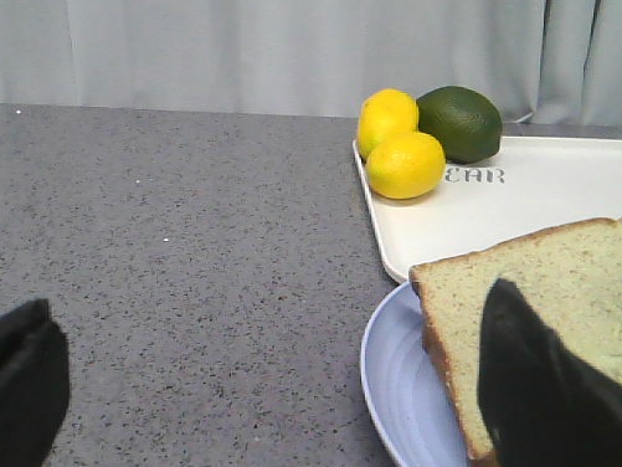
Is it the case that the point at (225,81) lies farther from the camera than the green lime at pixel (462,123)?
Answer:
Yes
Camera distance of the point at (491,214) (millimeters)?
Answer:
525 mm
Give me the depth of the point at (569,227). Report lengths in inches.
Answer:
13.7 in
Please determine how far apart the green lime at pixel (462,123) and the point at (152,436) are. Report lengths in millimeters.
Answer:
401 mm
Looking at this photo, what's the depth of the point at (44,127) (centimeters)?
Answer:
62.9 cm
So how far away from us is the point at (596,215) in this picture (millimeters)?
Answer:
534 mm
